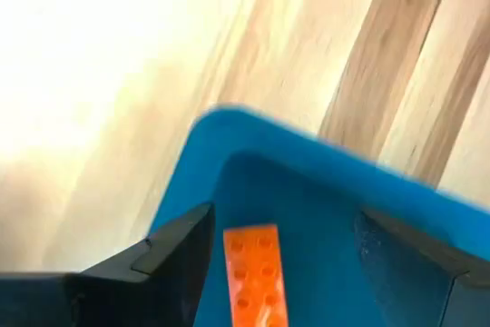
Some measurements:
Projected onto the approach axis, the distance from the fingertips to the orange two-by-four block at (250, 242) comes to 44 mm.
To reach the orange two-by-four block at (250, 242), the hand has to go left.
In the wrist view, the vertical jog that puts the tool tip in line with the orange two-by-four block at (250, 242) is 41 mm down.
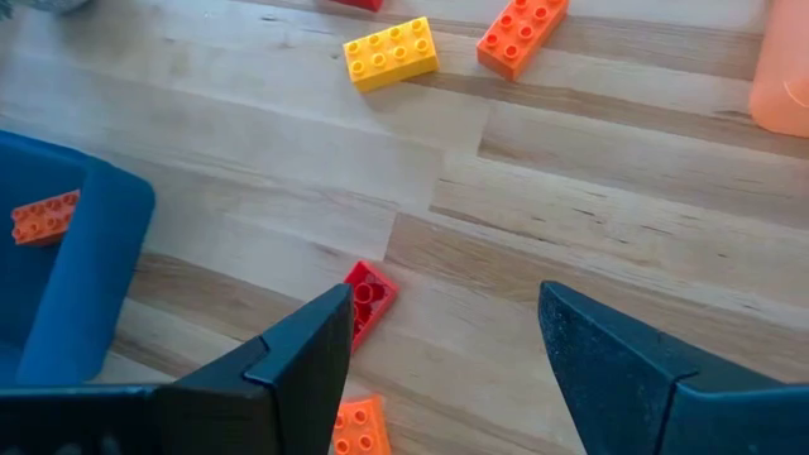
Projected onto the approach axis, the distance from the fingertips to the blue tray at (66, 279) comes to 152 mm.
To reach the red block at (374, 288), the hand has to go left.
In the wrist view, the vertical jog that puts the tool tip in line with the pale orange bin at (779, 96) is 45 mm up.
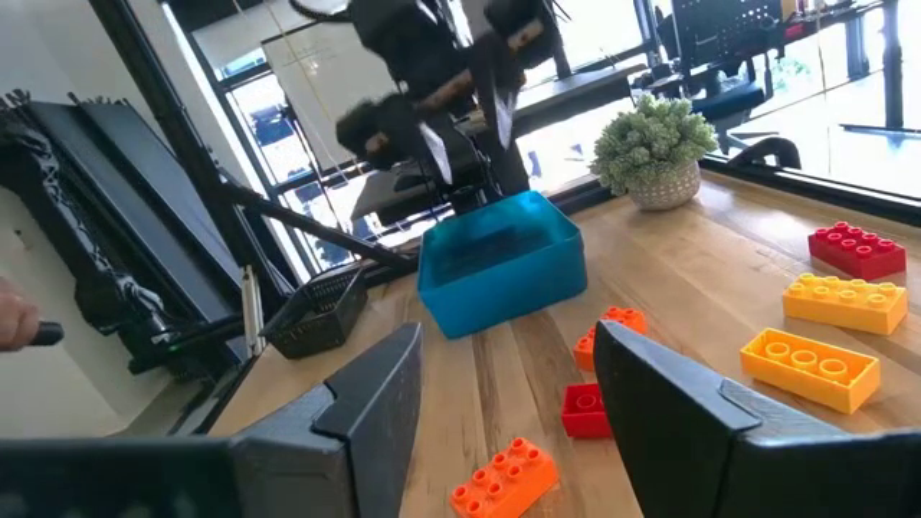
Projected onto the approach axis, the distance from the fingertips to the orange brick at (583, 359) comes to 239 mm.
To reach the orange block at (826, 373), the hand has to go right.
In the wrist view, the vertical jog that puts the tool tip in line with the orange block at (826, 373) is 102 mm down.
